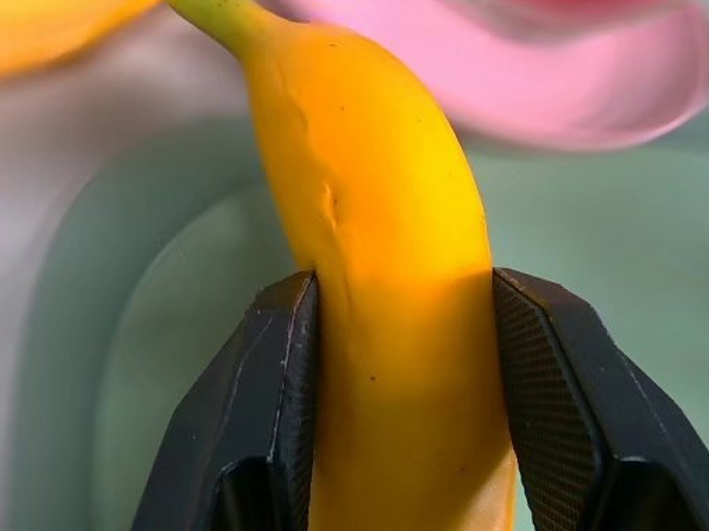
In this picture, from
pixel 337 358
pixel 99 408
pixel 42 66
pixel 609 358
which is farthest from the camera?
pixel 42 66

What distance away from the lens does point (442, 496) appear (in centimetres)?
8.5

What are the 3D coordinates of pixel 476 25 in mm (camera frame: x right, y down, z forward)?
(50, -100, 222)

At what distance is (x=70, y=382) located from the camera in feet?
0.408

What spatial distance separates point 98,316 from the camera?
13.1 cm

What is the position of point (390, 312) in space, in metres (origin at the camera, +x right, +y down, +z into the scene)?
(0.006, 0.007, 0.089)

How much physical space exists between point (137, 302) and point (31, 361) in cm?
2.6

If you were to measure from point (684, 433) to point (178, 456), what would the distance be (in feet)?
0.189

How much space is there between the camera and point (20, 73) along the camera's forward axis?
151 millimetres

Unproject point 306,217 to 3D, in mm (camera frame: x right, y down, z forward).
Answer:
(-9, -9, 104)

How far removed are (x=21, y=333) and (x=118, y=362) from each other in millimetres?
23

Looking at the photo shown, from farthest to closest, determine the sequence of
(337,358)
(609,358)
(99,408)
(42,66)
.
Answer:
(42,66), (99,408), (337,358), (609,358)

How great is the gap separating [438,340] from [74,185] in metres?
0.107

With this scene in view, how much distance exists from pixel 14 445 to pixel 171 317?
4.2 cm

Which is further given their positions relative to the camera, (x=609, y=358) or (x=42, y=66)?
(x=42, y=66)

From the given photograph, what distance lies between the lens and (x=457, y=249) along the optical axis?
0.095 meters

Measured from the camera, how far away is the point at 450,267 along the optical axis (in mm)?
93

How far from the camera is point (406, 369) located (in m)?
0.087

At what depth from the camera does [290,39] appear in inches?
4.51

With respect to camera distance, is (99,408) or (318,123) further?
(99,408)

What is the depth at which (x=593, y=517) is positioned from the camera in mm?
64

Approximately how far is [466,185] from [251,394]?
5.9 cm

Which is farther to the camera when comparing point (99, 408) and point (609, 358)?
point (99, 408)
